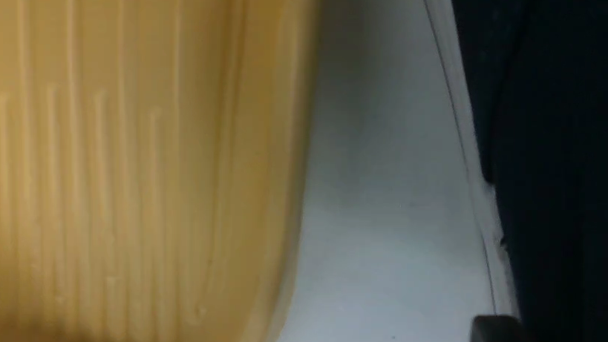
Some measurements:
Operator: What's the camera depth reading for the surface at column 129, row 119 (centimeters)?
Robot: 12.9 centimeters
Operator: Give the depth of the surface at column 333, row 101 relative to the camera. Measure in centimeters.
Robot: 14.0 centimeters
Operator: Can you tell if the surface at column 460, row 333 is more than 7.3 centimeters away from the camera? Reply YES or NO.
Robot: YES
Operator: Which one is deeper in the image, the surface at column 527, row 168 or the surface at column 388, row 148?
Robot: The surface at column 388, row 148
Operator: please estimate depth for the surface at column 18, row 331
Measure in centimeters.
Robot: 13.4 centimeters
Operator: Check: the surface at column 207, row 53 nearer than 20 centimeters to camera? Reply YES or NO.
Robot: YES
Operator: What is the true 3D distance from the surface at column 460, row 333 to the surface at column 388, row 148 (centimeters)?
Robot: 4.4 centimeters
